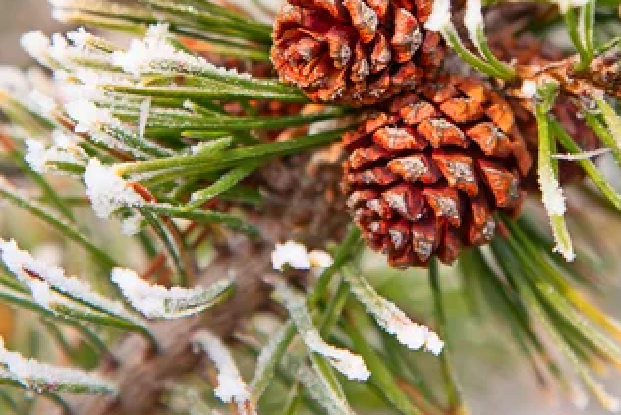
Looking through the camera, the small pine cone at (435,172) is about 26 centimetres away.
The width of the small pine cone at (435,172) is 4 centimetres.
